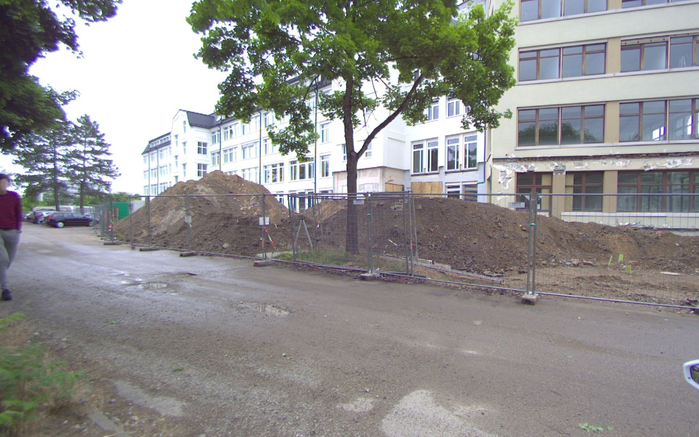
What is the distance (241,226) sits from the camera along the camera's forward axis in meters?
13.8

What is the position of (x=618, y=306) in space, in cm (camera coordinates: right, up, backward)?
(485, -152, -646)

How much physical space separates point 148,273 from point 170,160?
70.5 meters

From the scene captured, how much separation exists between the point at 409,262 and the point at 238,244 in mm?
6554

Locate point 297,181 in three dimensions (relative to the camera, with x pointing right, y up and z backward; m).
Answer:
(-7.03, 4.76, -48.54)

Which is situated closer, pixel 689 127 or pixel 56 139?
pixel 689 127

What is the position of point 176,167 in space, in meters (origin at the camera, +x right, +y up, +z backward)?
(-32.93, 9.33, -68.89)

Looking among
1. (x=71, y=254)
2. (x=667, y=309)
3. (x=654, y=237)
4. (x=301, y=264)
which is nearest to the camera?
(x=667, y=309)

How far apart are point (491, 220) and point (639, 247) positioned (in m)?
5.71

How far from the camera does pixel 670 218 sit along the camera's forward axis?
71.8 feet

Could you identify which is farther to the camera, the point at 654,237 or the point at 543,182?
the point at 543,182

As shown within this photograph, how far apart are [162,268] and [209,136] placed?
64.5 metres

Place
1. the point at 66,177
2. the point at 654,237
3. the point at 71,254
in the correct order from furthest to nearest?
the point at 66,177
the point at 654,237
the point at 71,254

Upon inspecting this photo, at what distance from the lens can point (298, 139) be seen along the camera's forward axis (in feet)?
46.6

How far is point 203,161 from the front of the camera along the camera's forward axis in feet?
221

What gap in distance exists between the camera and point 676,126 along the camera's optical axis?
84.5 ft

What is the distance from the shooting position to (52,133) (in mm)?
54081

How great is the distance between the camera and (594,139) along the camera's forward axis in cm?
2315

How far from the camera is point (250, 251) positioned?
12.6m

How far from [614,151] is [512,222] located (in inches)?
579

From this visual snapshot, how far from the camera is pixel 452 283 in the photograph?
814 cm

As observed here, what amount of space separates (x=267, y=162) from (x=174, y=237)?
39.9m
